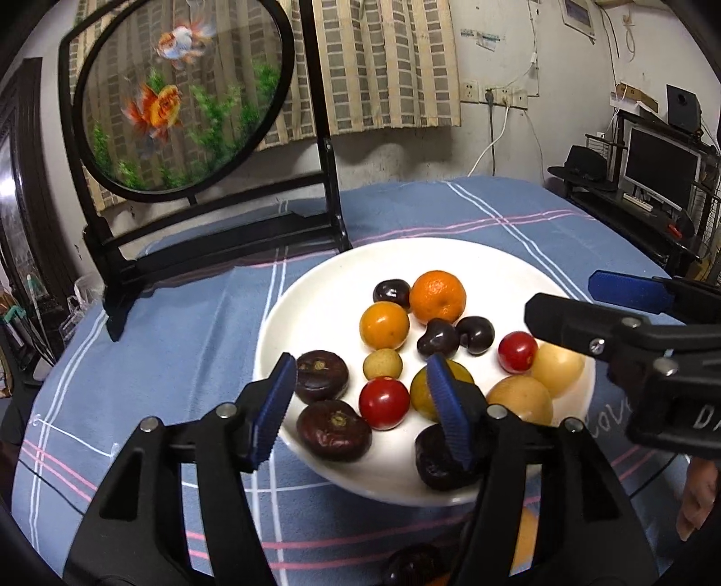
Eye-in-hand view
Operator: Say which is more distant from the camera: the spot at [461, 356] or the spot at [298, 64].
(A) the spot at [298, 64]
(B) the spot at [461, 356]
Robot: A
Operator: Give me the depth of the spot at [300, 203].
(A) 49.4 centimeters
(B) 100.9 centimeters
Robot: A
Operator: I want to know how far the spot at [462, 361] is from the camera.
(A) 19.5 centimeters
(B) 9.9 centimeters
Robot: A
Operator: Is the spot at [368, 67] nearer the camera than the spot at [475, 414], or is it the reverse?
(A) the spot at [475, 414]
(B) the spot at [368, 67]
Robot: A
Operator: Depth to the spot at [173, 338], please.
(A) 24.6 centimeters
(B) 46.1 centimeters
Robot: A
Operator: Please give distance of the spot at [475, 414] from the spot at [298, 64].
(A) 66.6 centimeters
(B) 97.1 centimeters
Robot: B
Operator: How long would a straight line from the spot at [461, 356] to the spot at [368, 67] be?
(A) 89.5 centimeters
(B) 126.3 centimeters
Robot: A
